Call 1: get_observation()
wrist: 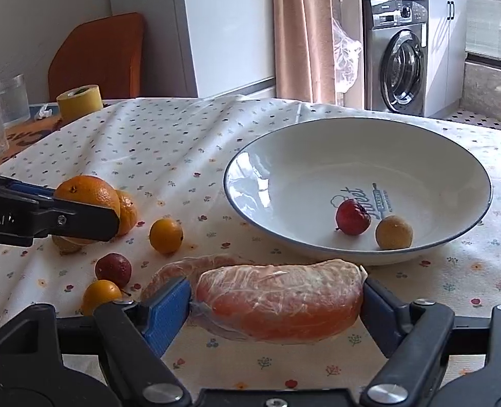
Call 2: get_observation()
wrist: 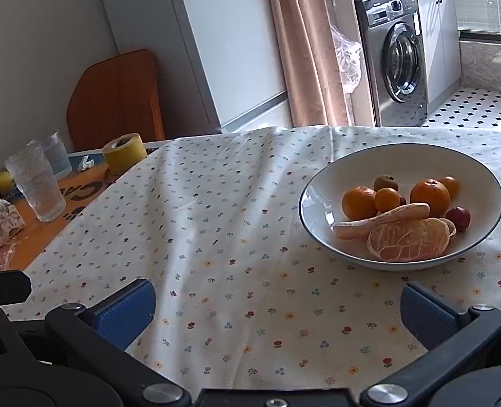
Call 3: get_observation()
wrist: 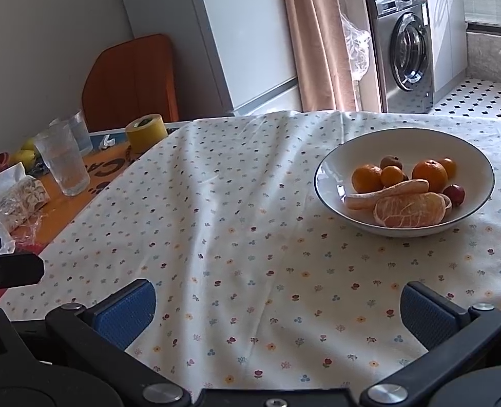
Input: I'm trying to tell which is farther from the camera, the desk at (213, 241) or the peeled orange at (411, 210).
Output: desk
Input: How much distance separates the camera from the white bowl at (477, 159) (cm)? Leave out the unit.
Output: 38.7
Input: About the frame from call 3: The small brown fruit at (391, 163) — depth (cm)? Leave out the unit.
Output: 43.7
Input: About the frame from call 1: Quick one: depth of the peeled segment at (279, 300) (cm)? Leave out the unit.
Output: 12.7
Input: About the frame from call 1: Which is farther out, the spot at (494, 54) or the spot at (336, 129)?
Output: spot at (494, 54)
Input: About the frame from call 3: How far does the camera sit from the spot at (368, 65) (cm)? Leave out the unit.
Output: 159.3
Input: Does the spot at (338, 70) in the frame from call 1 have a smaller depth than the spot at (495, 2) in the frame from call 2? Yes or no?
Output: yes
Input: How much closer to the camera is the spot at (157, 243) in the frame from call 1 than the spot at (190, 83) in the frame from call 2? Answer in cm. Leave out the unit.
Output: 88.7
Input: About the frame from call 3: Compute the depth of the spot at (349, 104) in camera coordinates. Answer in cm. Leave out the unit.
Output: 149.0
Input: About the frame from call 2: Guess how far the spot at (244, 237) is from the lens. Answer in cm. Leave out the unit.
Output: 42.4
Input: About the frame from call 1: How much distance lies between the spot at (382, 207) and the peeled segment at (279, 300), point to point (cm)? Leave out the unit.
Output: 19.1
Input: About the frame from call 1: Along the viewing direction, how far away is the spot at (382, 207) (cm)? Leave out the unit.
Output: 29.0
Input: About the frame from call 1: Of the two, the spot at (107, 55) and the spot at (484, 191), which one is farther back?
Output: spot at (107, 55)
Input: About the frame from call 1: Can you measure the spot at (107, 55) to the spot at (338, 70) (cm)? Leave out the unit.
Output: 87.1
